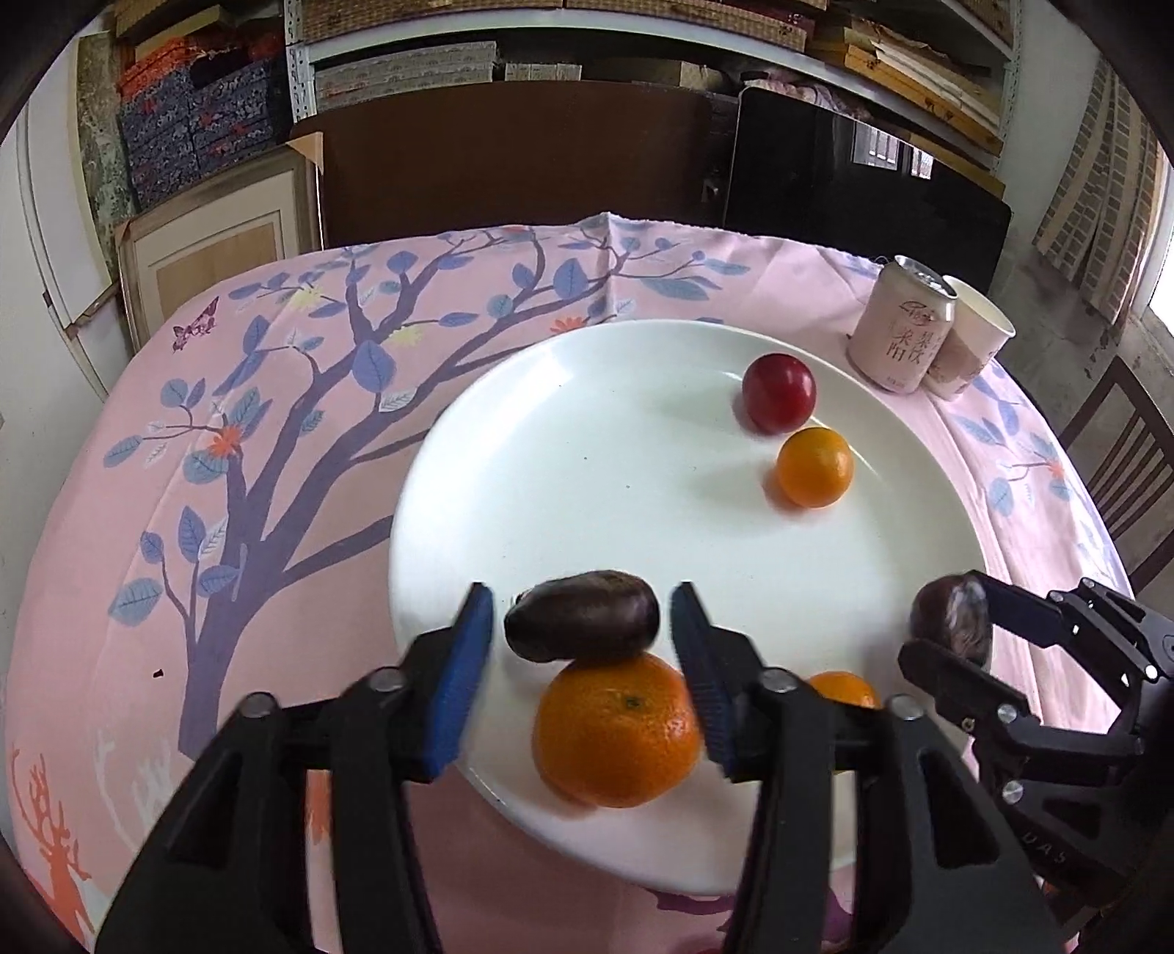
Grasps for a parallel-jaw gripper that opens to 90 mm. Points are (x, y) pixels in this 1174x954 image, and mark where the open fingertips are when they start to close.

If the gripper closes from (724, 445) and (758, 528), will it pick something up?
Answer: No

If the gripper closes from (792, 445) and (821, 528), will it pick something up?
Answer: Yes

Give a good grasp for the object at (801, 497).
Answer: [[726, 470], [868, 479]]

